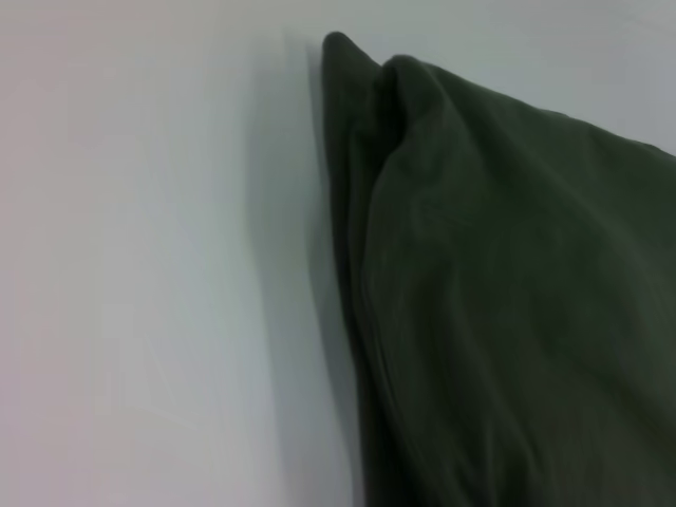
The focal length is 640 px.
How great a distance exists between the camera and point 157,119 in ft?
0.716

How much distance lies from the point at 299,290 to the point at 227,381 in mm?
41

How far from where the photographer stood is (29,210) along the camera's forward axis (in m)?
0.184

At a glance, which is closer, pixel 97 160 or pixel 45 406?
pixel 45 406

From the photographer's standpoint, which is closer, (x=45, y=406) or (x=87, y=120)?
(x=45, y=406)

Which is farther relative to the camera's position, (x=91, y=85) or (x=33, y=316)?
(x=91, y=85)

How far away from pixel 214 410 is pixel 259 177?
8.4 centimetres

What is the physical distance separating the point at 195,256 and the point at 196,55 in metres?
0.083

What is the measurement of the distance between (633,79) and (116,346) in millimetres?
336

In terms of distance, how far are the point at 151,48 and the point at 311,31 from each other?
72 mm

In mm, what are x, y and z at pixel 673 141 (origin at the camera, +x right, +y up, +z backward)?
(194, 66, -368)

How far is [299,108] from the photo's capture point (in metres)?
0.250

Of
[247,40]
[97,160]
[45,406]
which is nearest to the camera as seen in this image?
[45,406]

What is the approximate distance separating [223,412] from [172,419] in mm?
14

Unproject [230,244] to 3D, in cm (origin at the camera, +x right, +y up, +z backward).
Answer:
(-3.2, 0.4, -20.9)

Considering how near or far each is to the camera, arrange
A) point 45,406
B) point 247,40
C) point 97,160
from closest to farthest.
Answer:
point 45,406 < point 97,160 < point 247,40

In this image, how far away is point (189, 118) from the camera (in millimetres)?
224

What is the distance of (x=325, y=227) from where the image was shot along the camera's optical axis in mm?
231

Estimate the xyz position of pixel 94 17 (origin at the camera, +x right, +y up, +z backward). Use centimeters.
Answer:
(-8.2, 8.4, -22.5)

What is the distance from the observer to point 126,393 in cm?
17.4

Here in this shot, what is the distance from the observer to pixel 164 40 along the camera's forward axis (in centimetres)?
23.5

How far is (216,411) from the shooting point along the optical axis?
7.19 inches

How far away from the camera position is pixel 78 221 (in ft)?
0.621
